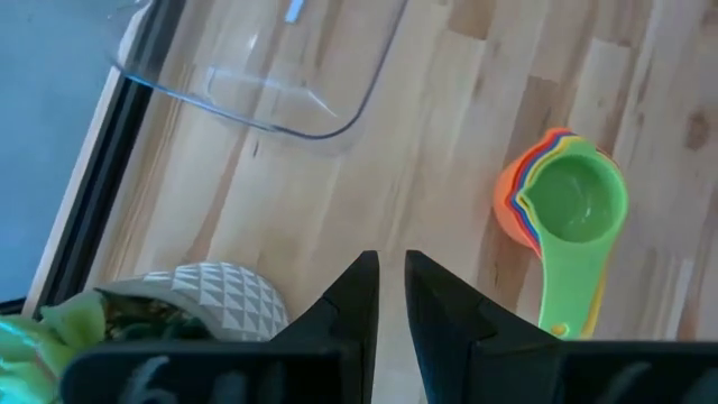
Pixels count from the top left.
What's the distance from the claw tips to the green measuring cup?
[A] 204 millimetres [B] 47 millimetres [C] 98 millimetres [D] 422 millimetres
A
